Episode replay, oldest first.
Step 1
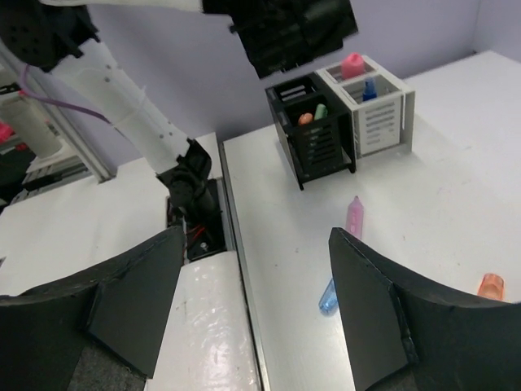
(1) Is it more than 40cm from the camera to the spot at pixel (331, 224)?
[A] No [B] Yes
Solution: [B] Yes
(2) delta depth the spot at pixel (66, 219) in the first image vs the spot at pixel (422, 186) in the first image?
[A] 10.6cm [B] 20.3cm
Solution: [B] 20.3cm
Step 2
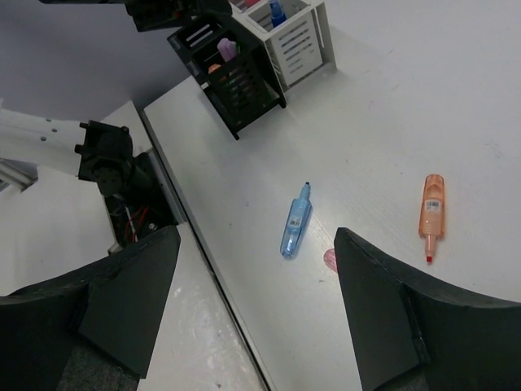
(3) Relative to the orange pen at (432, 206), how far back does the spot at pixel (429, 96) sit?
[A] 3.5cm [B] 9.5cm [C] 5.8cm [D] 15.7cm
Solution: [B] 9.5cm
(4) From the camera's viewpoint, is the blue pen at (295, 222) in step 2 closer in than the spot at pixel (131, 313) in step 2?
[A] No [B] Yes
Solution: [A] No
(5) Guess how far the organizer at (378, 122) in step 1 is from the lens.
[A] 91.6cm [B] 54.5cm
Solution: [B] 54.5cm
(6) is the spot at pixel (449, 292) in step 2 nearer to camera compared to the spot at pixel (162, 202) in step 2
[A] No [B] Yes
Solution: [B] Yes
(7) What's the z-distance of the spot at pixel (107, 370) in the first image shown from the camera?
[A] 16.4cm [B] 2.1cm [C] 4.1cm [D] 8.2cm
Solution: [D] 8.2cm
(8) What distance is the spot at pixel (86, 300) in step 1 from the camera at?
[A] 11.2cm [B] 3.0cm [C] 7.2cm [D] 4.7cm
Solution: [C] 7.2cm
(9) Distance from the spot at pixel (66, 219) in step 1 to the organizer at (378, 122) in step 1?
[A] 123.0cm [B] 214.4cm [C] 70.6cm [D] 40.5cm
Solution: [C] 70.6cm
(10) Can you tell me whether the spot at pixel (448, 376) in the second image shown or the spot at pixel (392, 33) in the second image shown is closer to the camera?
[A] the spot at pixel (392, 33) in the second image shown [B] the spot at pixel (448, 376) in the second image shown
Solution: [B] the spot at pixel (448, 376) in the second image shown
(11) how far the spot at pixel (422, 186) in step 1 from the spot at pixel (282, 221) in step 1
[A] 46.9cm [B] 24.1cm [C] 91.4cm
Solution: [B] 24.1cm
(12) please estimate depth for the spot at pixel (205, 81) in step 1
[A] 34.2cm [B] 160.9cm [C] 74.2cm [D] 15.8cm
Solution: [C] 74.2cm
